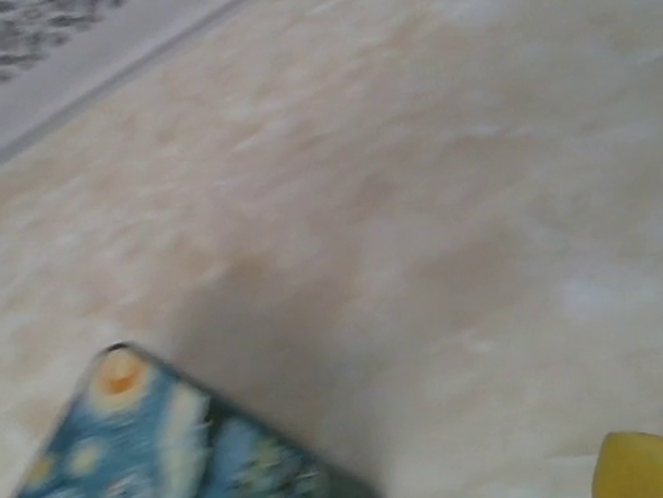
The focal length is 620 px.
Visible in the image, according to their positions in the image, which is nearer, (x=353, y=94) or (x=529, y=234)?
(x=529, y=234)

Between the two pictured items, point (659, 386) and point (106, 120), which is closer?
point (659, 386)

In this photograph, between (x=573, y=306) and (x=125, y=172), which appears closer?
(x=573, y=306)

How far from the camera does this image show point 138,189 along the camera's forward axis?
43.0 cm

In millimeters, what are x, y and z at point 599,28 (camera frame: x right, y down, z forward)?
(148, -122, 344)

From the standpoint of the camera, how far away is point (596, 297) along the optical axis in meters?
0.283

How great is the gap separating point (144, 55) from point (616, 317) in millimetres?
405

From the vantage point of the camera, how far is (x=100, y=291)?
400 mm

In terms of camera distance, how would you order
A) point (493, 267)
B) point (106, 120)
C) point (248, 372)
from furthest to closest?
point (106, 120), point (248, 372), point (493, 267)

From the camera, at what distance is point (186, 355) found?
1.153 ft

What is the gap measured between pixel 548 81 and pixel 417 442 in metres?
0.205

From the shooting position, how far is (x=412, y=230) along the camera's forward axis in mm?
332

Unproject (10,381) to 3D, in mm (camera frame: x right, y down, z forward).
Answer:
(-214, 89, 396)

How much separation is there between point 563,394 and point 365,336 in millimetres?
95

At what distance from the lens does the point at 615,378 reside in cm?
26.5

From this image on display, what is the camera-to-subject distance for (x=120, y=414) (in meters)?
0.258

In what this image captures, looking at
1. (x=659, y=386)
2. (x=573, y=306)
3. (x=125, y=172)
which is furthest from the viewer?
(x=125, y=172)

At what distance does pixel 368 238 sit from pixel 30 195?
0.297m

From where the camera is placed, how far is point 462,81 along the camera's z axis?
363 millimetres

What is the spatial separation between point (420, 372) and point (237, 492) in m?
0.110

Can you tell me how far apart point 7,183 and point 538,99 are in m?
0.418

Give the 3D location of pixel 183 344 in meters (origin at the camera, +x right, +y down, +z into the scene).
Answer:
(-0.087, 0.056, 0.356)

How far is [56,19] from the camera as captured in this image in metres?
0.472
